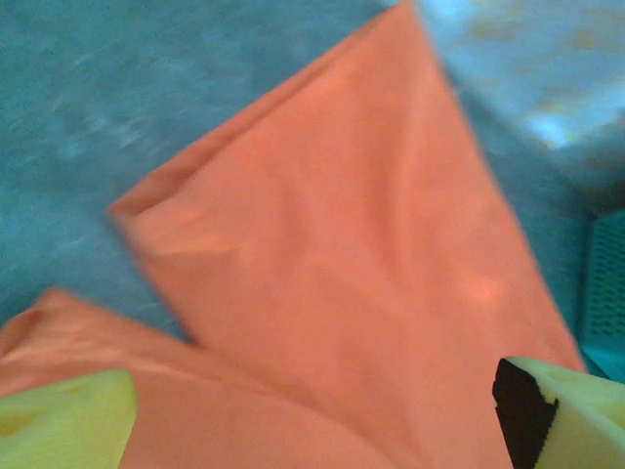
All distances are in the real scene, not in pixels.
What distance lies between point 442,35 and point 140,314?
37.5 centimetres

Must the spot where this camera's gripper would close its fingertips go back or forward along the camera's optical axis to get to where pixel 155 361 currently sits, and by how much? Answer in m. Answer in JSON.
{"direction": "forward", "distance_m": 0.081}

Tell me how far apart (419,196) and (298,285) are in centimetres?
13.0

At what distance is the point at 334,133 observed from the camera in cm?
26.9

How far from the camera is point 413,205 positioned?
0.978 ft

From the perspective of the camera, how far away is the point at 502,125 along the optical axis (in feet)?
1.40

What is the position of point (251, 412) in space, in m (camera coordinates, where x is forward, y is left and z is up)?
(0.187, 0.028, -0.087)

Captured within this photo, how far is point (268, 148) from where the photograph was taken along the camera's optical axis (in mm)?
236

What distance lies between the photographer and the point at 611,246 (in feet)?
1.63

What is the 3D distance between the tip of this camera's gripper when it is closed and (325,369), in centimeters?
15.0

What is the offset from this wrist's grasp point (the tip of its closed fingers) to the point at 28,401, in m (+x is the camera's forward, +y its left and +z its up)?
(-0.020, 0.055, 0.003)

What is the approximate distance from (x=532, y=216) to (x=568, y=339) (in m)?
0.14

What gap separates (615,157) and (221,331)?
562 mm

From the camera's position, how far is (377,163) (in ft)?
0.93

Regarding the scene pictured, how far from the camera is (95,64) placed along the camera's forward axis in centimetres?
18.4

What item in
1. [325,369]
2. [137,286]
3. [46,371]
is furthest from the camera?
[325,369]

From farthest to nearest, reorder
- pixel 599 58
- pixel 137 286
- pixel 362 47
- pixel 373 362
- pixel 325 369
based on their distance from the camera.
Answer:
pixel 599 58 > pixel 362 47 > pixel 373 362 > pixel 325 369 > pixel 137 286

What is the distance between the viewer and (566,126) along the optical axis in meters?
0.47

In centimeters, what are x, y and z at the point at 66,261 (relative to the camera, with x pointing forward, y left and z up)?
(16.8, 10.6, -1.1)

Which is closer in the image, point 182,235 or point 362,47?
point 182,235

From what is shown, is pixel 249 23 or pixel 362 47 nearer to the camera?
pixel 249 23

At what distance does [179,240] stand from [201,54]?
0.356 ft

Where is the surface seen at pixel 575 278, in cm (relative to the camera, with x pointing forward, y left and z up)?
(49.6, -34.9, -5.7)

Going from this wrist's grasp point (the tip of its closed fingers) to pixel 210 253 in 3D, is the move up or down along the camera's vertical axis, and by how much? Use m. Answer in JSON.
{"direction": "up", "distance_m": 0.025}

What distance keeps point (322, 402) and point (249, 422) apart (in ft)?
0.17

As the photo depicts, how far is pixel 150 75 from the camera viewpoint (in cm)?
19.9

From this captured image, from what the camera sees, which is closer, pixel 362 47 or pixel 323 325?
pixel 323 325
